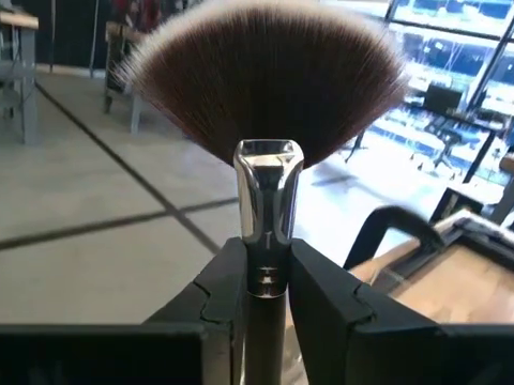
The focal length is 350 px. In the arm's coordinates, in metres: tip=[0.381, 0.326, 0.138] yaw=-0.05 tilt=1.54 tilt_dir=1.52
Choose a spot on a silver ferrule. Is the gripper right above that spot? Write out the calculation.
Silver ferrule: pixel (267, 182)
Going straight down, the gripper lands at: (268, 256)
Error right in the image ≈ -0.007 m
Error up in the image ≈ -0.007 m, ignoring height (the point only appears above the landing spot because of the viewpoint)
Image right, in the arm's axes = (cos(yaw), sin(yaw)) = (cos(-0.05), sin(-0.05)) = (0.999, -0.050)
Image up, in the arm's axes = (-sin(yaw), cos(yaw)) = (0.050, 0.999)
Move = error right * image right + error up * image up = -0.007 * (0.999, -0.050) + (-0.007) * (0.050, 0.999) = (-0.007, -0.007) m
Target = tip + move = (0.381, 0.326) + (-0.007, -0.007) = (0.374, 0.319) m
Distance to move = sqrt((-0.007)^2 + (-0.007)^2) = 0.010 m
Lined up (within 0.02 m)? 0.010 < 0.02, so yes
